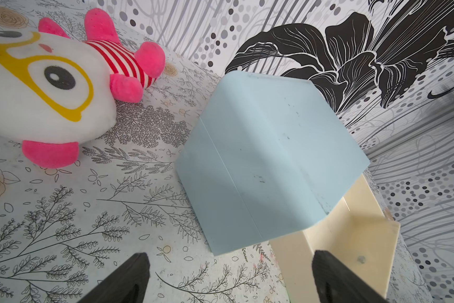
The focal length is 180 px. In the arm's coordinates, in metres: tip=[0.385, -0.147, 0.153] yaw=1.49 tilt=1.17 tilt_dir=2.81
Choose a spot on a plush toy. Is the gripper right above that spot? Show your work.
Plush toy: pixel (49, 81)
Going straight down, the gripper lands at: (161, 279)
Error right in the picture ≈ -0.146 m
Error up in the picture ≈ 0.130 m
Picture right, in the arm's axes = (cos(yaw), sin(yaw)) = (cos(1.49), sin(1.49)) = (0.081, 0.997)
Picture up, in the arm's axes = (-sin(yaw), cos(yaw)) = (-0.997, 0.081)
Move = error right × picture right + error up × picture up = -0.146 × (0.081, 0.997) + 0.130 × (-0.997, 0.081) = (-0.141, -0.135) m
Target = tip + move = (0.385, -0.147) + (-0.141, -0.135) = (0.244, -0.282) m
Distance to move = √((-0.141)² + (-0.135)²) = 0.195 m
Lined up (within 0.02 m)? 0.195 ≥ 0.02, so no
